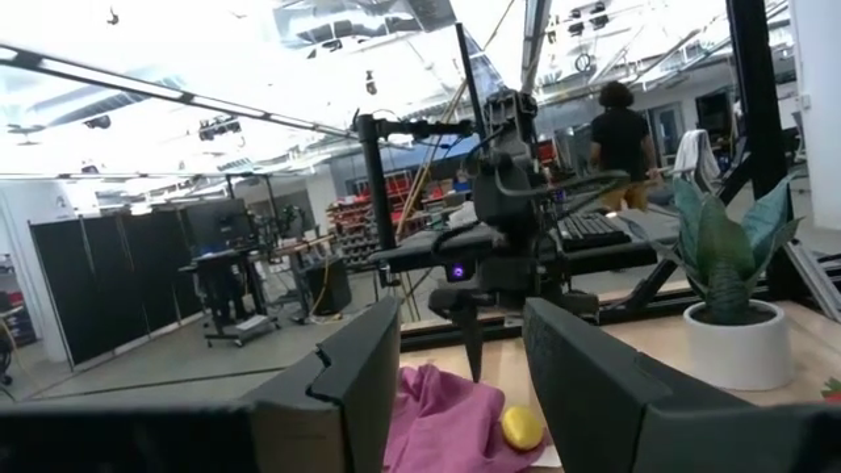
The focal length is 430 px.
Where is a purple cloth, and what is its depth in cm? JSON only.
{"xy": [444, 434], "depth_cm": 46.4}
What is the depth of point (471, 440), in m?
0.422
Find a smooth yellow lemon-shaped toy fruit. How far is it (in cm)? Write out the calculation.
Location: (521, 425)
Endpoints: (505, 438), (535, 418)
Apparent size = sqrt((535 - 505)**2 + (438 - 418)**2) = 36 px
Physical size ~ 3.6 cm
Depth = focal length * physical size / apparent size = 430 * 3.6 / 36 = 43.0 cm
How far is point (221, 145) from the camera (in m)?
4.756
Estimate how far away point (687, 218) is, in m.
0.515
